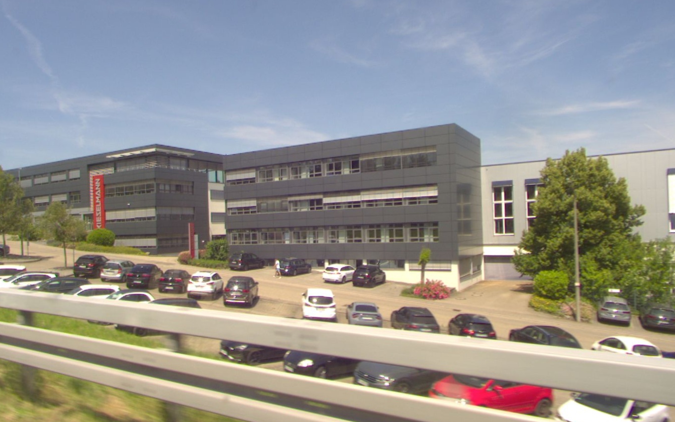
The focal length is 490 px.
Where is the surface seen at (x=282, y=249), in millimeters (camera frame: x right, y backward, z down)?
(-5935, -51415, 3878)

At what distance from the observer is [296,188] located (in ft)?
167

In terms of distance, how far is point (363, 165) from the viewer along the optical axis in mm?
47558

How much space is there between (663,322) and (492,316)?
9661 millimetres

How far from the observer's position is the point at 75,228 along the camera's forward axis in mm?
39395

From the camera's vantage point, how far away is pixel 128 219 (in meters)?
64.1

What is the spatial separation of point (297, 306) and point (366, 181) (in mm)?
18689

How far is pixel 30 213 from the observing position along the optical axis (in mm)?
45840

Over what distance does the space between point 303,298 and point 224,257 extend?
2270cm

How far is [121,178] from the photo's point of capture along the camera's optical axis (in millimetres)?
64643

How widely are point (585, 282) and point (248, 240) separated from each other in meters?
35.5

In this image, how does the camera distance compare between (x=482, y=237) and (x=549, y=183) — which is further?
(x=482, y=237)

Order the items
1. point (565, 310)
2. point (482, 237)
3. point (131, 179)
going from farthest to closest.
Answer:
point (131, 179), point (482, 237), point (565, 310)

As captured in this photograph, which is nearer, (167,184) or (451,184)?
(451,184)

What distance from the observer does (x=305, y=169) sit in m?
50.8

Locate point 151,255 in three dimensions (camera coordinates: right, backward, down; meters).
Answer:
(-22.93, -58.43, 5.23)

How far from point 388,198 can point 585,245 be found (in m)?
16.4

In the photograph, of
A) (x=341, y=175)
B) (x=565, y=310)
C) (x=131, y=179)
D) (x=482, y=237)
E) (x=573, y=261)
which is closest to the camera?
(x=565, y=310)

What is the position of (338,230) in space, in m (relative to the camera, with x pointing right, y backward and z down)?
(0.09, -48.68, 1.85)

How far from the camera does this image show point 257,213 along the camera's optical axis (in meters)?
53.4

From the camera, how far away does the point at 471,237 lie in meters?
52.0

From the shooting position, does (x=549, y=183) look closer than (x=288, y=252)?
Yes

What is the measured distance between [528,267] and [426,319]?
2019cm
